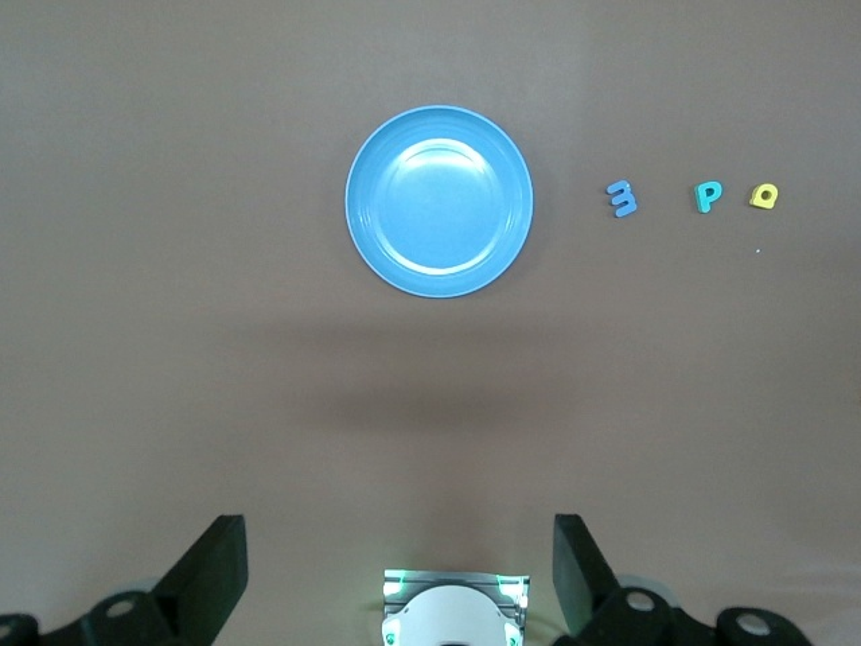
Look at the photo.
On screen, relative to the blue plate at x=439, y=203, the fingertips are lower.
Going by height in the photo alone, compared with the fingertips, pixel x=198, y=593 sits lower.
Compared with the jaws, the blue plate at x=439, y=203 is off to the right.
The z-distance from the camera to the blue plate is 56.5 cm.
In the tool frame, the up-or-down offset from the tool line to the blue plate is 16.1 cm up.
